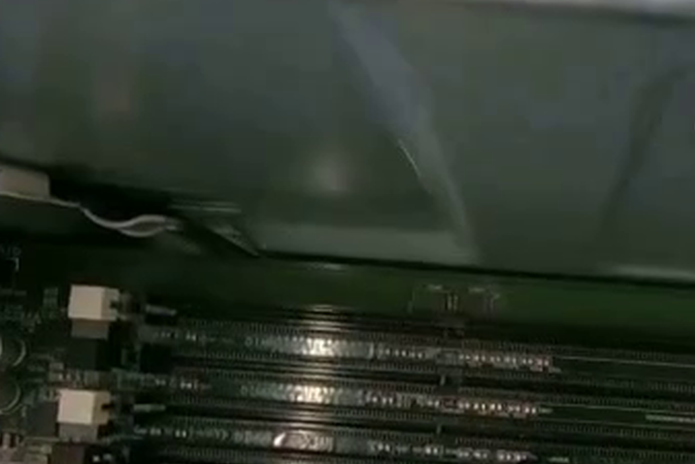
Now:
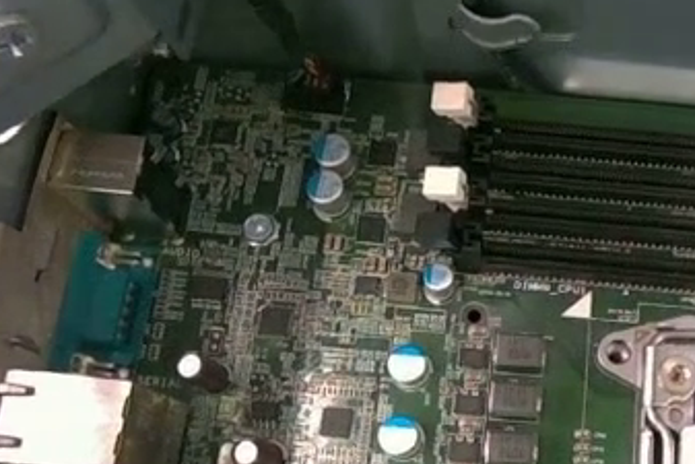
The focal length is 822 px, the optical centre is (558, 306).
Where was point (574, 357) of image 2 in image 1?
out of view
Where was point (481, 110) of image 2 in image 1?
[132, 309]
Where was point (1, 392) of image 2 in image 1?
out of view
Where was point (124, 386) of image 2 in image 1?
out of view
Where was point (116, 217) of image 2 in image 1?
out of view
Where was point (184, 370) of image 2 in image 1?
out of view
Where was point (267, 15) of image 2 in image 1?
out of view
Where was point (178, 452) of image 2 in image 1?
out of view
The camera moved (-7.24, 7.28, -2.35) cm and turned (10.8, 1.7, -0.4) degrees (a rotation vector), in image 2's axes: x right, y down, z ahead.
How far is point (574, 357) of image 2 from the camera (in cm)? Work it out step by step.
Same point in image 1: out of view, so can't triangulate
Depth by eye ≈ 18.0 cm
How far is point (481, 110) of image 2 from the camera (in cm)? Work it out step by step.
Same point in image 1: (132, 309)
Lens distortion: small
Without the rotation = (132, 309) rotated by (-10.8, -1.7, 0.4) degrees = (92, 464)
Parallax in x = 92 - 481 = -389 px
Pixels from centre = 92 - 558 = -466 px
Depth = (focal length × move right - pixels from centre × move ahead) / parallax = (822 × (-7.24) - (-466) × (-2.35)) / (-389) = (-5951.28 - 1095.1) / (-389) = -7046.38 / (-389) = 18.1 cm
